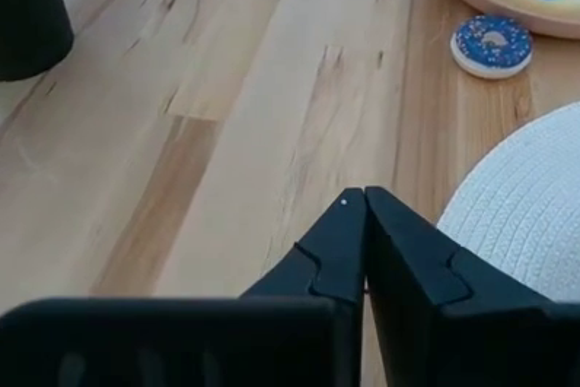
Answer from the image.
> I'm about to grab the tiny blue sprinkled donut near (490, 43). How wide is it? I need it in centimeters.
Maybe 5 centimeters.
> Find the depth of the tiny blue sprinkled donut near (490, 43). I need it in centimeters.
About 29 centimeters.
